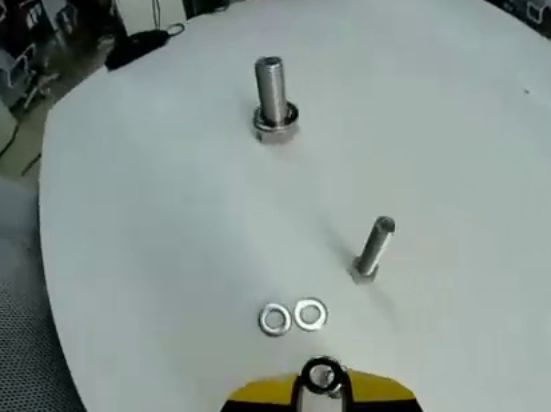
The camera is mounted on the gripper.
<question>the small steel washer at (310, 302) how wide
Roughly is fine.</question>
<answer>2 cm.</answer>
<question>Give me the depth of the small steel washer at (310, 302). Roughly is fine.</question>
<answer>16 cm.</answer>
